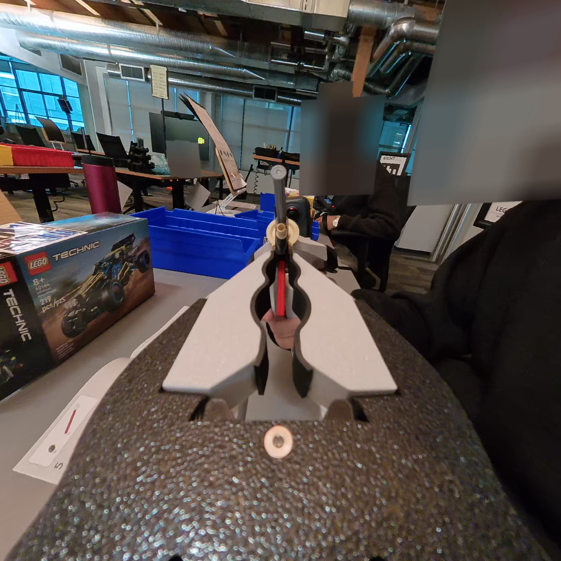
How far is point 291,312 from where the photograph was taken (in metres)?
0.221

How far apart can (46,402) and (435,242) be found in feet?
14.971

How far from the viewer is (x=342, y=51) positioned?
10.991ft

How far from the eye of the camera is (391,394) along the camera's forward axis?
6.4 centimetres

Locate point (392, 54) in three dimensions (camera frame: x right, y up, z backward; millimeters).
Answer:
(1435, 2905, -3021)

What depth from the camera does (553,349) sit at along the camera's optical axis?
0.228 meters

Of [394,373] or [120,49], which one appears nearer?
[394,373]

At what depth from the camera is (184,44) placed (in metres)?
4.249

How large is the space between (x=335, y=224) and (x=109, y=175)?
85.0 cm

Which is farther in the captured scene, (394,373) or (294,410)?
(294,410)

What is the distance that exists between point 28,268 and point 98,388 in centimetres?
13.6

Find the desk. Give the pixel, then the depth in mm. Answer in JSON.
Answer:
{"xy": [181, 278], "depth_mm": 520}

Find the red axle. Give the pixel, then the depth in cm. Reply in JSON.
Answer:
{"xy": [281, 288], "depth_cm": 13.5}

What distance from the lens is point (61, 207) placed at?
352.0 cm

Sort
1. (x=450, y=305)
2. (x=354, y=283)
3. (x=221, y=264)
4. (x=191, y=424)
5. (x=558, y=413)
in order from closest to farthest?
1. (x=191, y=424)
2. (x=558, y=413)
3. (x=450, y=305)
4. (x=221, y=264)
5. (x=354, y=283)

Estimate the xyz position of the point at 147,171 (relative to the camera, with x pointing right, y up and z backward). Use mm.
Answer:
(-1710, 1406, -3024)

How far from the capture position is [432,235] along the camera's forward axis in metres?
3.769

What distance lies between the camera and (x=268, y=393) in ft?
0.933

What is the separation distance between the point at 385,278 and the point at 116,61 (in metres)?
7.113
